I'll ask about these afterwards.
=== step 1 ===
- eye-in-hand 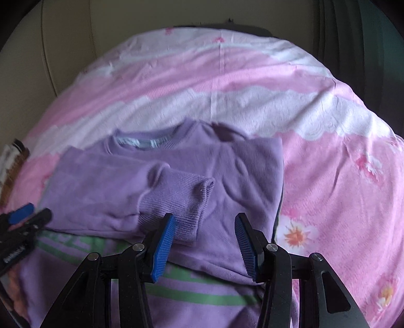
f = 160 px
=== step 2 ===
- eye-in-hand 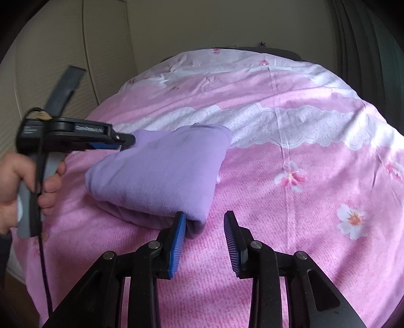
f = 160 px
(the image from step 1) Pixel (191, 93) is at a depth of 28.1 centimeters.
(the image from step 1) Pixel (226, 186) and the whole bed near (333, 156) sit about 17.2 centimeters from each other.
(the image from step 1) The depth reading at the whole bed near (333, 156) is 17.9 centimeters.
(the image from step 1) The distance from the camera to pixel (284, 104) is 24.3 centimeters.
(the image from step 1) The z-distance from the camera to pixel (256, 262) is 6.5 centimeters.
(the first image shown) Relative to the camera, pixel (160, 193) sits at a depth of 14.1 centimeters.
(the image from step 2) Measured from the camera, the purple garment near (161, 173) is 15.6 centimeters away.
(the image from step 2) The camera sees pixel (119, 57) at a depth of 137.4 centimeters.
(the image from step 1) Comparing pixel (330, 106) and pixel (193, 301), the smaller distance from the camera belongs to pixel (193, 301).
